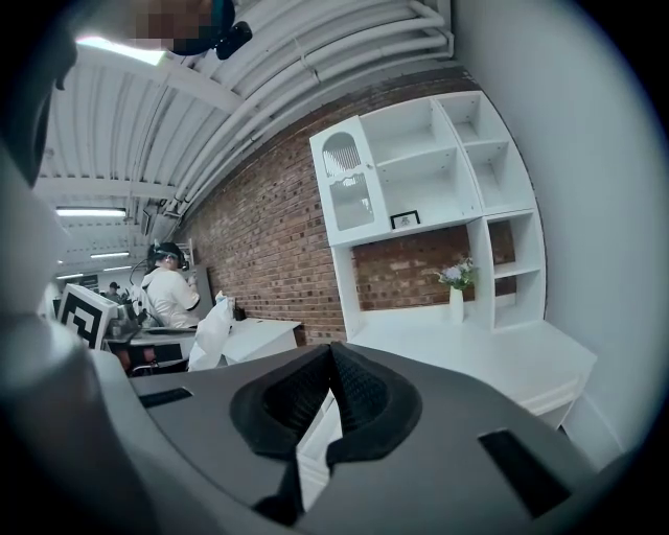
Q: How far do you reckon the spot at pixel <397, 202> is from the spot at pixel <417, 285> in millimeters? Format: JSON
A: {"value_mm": 503}
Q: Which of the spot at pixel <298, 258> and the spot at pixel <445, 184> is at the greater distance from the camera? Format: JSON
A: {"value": "spot at pixel <298, 258>"}
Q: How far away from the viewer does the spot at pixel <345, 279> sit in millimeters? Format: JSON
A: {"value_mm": 832}
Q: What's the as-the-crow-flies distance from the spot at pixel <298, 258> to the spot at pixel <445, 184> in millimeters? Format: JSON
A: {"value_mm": 1100}
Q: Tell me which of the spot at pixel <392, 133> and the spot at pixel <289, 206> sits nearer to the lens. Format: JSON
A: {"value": "spot at pixel <392, 133>"}
